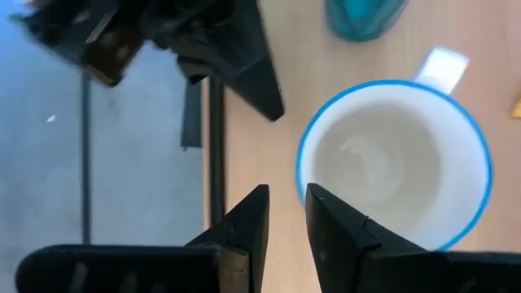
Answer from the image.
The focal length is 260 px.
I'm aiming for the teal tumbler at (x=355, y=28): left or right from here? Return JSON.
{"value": "right"}
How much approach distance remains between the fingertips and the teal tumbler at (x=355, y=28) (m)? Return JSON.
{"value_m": 0.152}
